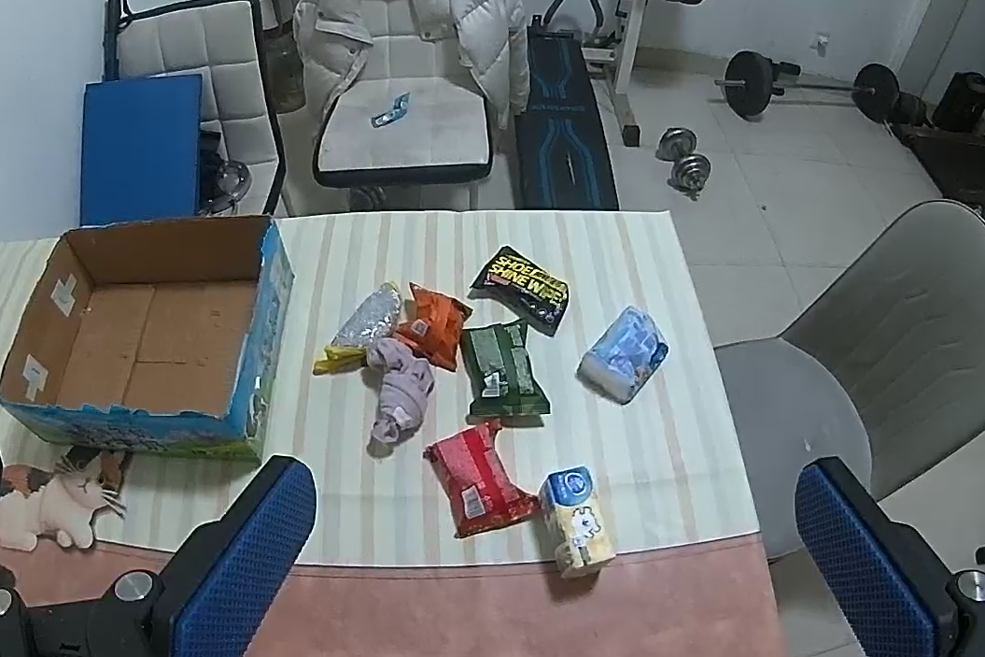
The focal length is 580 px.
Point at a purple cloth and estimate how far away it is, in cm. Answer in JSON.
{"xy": [401, 391], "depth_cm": 56.5}
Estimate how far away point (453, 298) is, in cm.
64.9
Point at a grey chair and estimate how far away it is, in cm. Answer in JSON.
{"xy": [915, 333], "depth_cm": 84.1}
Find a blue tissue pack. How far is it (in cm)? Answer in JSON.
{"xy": [626, 351], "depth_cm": 63.1}
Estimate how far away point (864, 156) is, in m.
2.308
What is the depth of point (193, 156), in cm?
101.4
